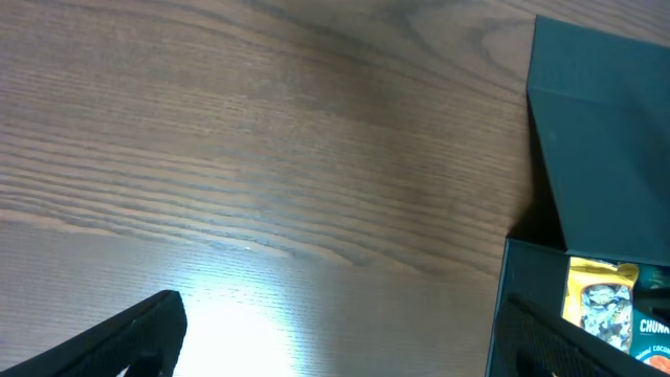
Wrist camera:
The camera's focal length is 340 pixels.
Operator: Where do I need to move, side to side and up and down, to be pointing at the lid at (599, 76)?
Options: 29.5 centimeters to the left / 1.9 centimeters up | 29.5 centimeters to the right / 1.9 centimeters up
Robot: 29.5 centimeters to the right / 1.9 centimeters up
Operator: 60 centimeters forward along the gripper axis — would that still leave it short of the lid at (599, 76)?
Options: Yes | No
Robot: No
